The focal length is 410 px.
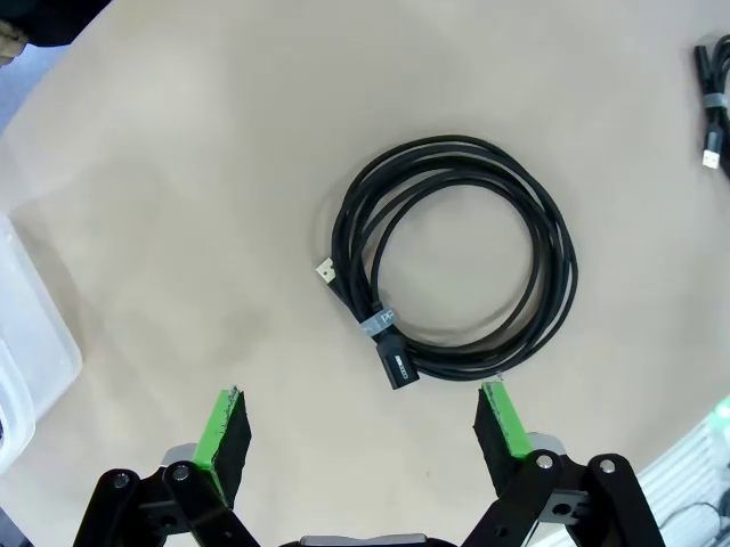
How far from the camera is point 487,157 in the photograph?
24.3cm

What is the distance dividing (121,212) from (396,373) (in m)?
0.226

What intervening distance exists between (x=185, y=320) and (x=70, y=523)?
13.74 inches

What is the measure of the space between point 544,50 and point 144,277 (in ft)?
1.068

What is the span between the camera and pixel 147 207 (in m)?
0.264

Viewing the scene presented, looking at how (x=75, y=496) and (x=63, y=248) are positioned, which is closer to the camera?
(x=63, y=248)

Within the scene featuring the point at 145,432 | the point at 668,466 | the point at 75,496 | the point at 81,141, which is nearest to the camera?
the point at 81,141

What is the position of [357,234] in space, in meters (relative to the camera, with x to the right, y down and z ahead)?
(-0.004, -0.029, 0.255)

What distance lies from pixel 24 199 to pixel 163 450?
0.251 metres

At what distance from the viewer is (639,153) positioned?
0.793ft

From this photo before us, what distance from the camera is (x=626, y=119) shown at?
237 millimetres

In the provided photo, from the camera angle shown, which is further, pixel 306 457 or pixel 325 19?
pixel 306 457

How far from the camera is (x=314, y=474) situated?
0.983ft

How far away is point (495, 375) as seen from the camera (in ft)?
0.910

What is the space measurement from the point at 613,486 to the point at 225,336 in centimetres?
25.6

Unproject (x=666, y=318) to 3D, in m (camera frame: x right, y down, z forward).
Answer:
(0.239, 0.030, 0.264)

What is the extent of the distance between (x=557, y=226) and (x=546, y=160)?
0.044 m

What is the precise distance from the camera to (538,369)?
0.904 feet

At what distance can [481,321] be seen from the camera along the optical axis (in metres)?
0.270

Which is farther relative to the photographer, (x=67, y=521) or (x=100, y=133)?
(x=67, y=521)

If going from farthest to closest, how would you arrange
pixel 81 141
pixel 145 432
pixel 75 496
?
1. pixel 75 496
2. pixel 145 432
3. pixel 81 141

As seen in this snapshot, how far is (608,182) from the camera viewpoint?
24.8cm

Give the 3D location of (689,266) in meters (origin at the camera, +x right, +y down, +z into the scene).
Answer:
(0.258, -0.011, 0.256)
